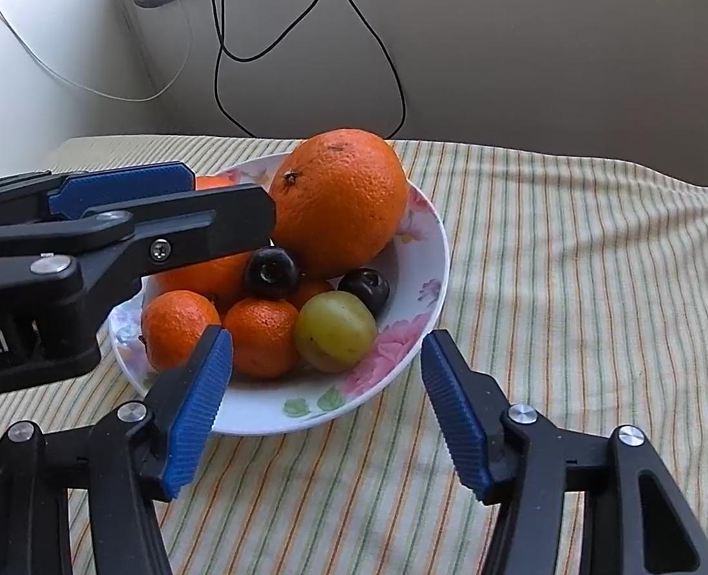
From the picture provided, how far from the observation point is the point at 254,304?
0.163 m

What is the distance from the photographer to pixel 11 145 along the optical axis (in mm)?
343

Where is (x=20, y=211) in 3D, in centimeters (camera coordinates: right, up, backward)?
(-11.4, 2.2, -9.8)

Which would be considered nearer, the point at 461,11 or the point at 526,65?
the point at 461,11

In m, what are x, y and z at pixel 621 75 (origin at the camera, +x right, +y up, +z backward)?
(0.325, 0.233, -0.337)

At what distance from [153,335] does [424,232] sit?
13.3cm

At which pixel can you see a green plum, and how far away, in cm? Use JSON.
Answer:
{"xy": [335, 331], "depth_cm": 14.8}

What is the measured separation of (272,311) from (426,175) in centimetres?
15.7

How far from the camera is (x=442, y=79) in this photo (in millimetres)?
427

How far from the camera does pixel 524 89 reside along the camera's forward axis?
15.80 inches

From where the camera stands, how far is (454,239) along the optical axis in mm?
225

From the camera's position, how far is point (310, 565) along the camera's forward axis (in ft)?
0.420

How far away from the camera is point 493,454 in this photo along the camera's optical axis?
0.238ft

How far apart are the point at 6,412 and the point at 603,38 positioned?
2.090 feet

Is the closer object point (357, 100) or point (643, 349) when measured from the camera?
point (643, 349)

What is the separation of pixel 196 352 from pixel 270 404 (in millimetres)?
62

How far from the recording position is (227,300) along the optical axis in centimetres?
17.3

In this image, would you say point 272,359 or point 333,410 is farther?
point 272,359
